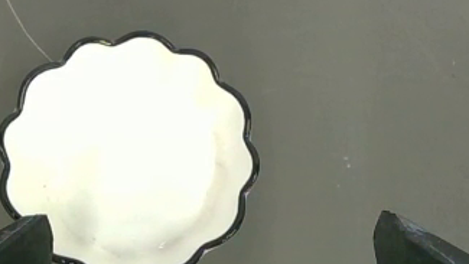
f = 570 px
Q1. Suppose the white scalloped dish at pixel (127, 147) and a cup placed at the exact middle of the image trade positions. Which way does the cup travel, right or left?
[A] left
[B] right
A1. A

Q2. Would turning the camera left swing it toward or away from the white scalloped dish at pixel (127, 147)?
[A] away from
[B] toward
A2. B

